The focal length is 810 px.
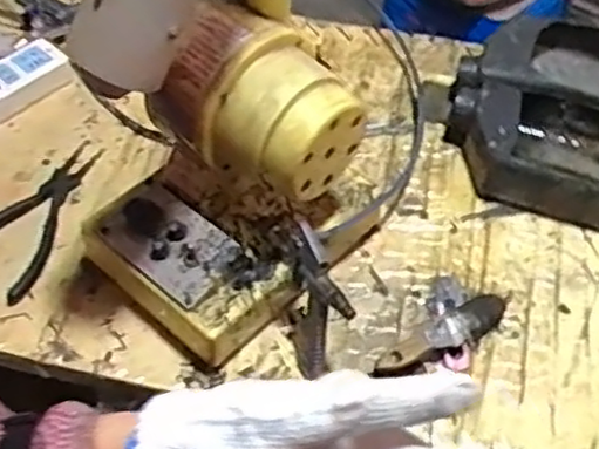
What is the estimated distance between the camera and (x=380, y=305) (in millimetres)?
714

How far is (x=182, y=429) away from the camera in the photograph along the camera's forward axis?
0.358m

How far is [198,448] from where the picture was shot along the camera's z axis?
352mm

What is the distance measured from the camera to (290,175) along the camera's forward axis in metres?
0.587

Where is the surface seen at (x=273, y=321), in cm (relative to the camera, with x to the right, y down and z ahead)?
(-2.2, 8.3, 69.3)

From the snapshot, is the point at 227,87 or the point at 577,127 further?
the point at 577,127

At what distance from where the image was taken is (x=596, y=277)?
2.437 feet

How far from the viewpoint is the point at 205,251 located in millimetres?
645

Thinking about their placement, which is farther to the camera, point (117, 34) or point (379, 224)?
point (379, 224)

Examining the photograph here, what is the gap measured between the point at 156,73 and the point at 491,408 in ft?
1.234

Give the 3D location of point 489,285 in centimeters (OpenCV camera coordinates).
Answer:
(16.9, 5.4, 72.9)

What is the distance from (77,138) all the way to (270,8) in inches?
11.99

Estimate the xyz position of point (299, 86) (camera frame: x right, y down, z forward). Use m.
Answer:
(0.000, -0.100, 0.589)

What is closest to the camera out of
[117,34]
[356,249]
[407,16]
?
[117,34]

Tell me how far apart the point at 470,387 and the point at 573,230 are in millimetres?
433

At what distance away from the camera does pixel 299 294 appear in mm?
707

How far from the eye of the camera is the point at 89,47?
1.564 feet

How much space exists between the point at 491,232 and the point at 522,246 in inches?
1.18

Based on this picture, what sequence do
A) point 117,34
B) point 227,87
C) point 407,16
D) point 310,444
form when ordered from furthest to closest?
point 407,16 > point 227,87 > point 117,34 > point 310,444

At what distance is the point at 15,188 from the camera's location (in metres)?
0.774

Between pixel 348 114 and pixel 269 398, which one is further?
pixel 348 114

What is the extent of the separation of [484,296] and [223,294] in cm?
22.9

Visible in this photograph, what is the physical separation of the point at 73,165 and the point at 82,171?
0.016 meters
